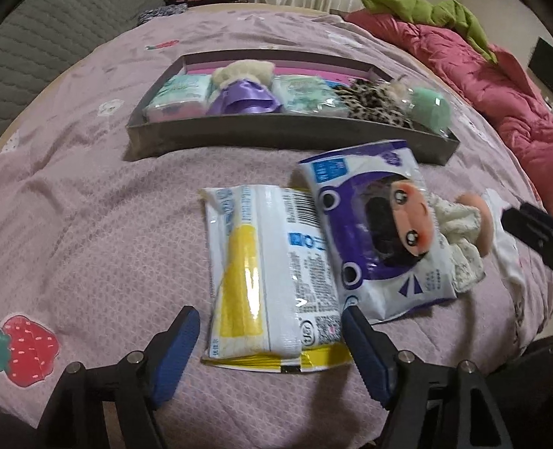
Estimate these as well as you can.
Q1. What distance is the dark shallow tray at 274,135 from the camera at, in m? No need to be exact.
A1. about 0.16 m

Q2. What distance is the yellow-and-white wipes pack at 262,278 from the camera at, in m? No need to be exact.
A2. about 0.11 m

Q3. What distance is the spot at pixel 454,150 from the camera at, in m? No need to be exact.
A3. about 0.18 m

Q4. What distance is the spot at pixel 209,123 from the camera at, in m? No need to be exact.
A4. about 0.14 m

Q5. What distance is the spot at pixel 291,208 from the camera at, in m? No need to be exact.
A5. about 0.14 m

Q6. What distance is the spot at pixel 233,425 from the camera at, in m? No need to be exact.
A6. about 0.08 m

